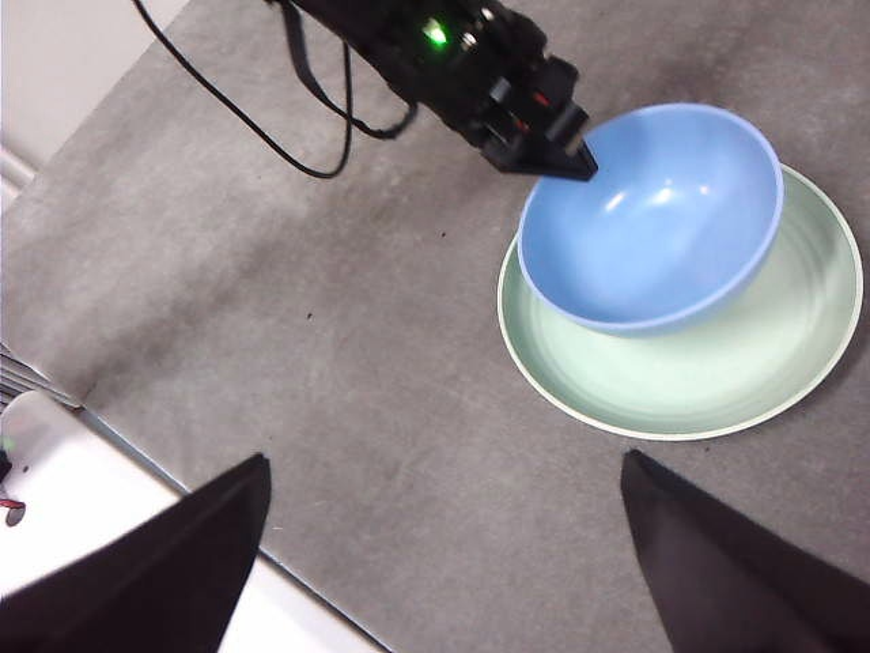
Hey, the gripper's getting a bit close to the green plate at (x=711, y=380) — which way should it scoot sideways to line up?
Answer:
right
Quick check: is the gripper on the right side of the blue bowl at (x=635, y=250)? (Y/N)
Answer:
N
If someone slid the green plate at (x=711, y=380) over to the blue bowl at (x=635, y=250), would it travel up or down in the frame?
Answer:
up
